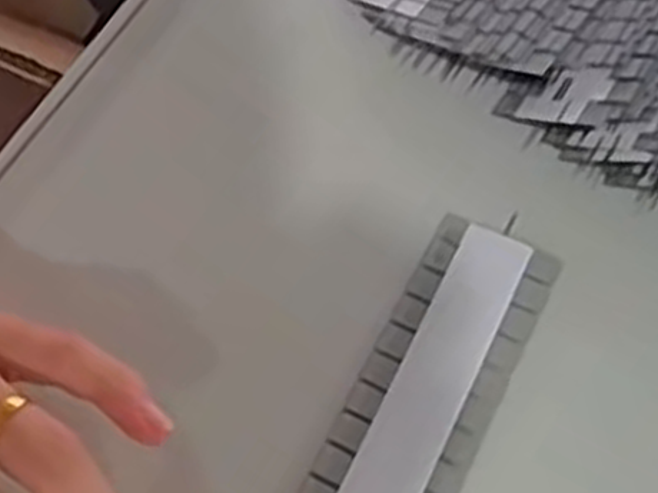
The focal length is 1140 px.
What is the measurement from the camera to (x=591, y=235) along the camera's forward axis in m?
0.358

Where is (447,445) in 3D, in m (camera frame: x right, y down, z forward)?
(0.033, 0.055, 0.317)

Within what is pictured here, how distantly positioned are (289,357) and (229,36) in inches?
4.75

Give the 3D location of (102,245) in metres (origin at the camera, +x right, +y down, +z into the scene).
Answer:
(-0.068, 0.000, 0.343)

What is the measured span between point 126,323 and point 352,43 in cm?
12.4

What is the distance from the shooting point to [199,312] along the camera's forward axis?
1.097 ft

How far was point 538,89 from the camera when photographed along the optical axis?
368mm

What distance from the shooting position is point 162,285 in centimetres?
33.8

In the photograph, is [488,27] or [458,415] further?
[488,27]

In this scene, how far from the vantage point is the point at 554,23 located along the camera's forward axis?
37.0cm

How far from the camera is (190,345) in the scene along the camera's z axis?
12.97 inches

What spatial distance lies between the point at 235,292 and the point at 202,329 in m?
0.015

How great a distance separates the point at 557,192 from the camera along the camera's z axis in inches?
14.38

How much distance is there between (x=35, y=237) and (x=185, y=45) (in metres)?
0.088

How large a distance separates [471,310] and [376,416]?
0.144 feet

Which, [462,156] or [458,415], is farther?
[462,156]

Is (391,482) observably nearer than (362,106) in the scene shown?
Yes

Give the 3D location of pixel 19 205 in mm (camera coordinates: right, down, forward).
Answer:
(-94, -13, 345)

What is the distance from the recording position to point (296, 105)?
37.5 cm

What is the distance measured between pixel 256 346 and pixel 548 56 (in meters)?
0.131

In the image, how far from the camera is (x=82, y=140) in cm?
36.2
